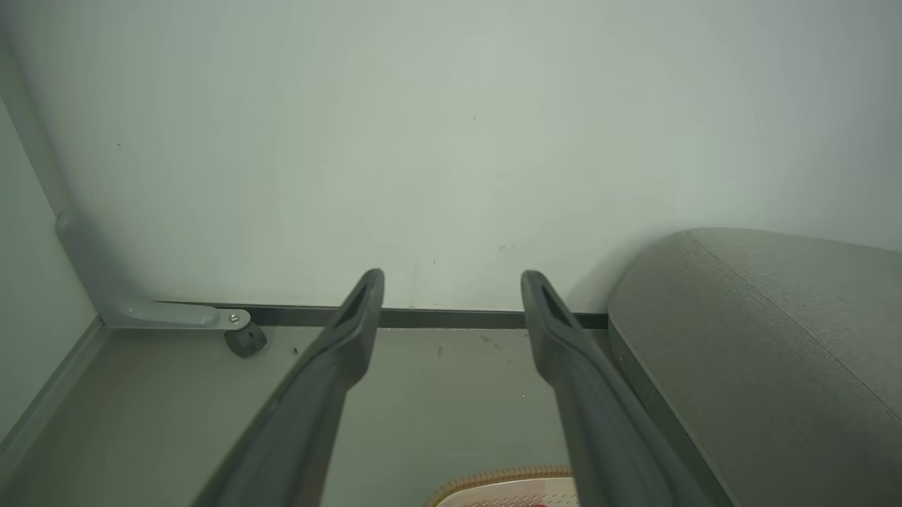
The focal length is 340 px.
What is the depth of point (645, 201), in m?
0.609
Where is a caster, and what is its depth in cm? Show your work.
Position in the image: (245, 340)
Edge pixels: (230, 347), (262, 331)
Apparent size = sqrt((262 - 230)^2 + (347 - 331)^2) = 36 px
True size ≈ 5.9 cm
Depth = focal length * true size / apparent size = 340 * 5.9 / 36 = 55.7 cm
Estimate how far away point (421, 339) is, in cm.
69.8
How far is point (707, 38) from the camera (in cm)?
45.2
